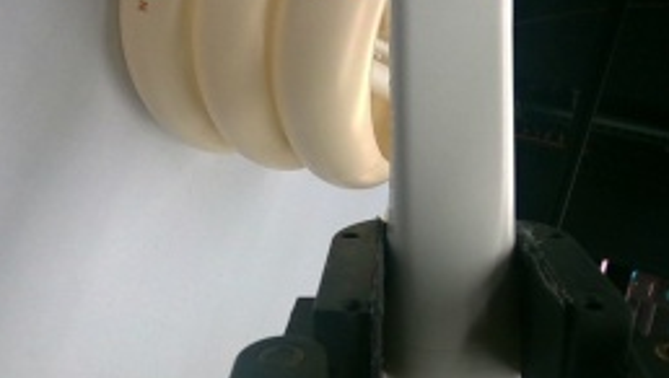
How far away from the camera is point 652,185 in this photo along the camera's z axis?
6.202 feet

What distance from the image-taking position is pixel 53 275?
21.4cm

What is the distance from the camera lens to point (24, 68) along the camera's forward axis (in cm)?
18.9

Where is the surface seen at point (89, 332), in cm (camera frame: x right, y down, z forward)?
(-9.7, 5.8, 23.3)

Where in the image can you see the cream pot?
(250, 42)

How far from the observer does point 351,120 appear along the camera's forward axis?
7.07 inches

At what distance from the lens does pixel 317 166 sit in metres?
0.197

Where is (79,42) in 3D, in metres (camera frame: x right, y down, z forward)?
(-0.085, -0.049, 0.204)

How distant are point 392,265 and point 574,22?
5.100 feet

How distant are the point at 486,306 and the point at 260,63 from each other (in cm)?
12.5

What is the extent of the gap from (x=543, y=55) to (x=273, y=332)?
133.9 centimetres

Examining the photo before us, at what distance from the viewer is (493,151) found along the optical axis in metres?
0.082

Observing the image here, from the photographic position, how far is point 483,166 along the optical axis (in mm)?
82

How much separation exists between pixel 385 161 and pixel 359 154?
0.062ft

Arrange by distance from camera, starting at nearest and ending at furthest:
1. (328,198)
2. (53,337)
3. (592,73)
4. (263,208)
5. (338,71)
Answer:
(338,71), (53,337), (263,208), (328,198), (592,73)

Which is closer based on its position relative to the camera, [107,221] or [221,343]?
[107,221]

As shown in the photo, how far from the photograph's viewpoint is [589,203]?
6.429 ft

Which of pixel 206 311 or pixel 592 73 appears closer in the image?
pixel 206 311
